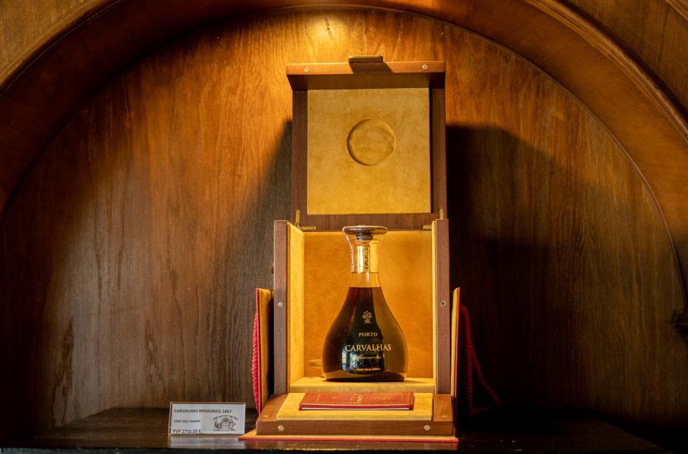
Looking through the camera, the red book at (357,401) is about 1.432m away.
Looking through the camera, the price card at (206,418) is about 1.451m away.
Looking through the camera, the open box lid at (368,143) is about 1.683m away.
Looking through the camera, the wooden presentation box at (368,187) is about 1.666m away.
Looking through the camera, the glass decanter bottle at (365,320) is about 1.567m away.
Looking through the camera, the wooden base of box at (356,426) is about 1.405m away.
